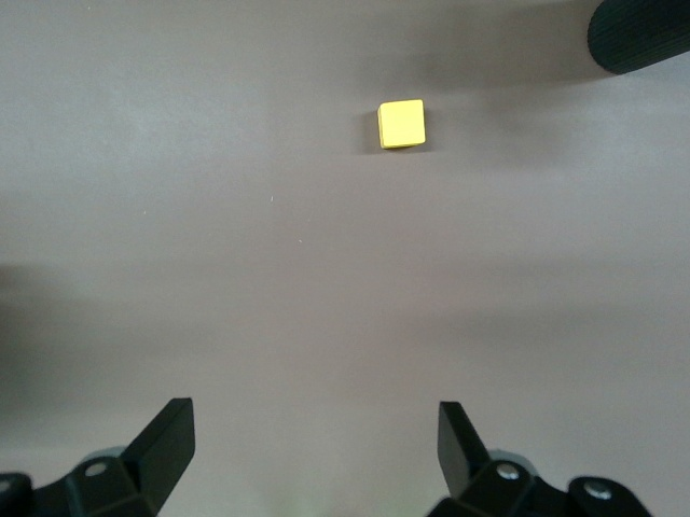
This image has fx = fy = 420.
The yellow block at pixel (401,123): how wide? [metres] 0.05
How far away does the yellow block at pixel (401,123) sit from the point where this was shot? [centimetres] 48
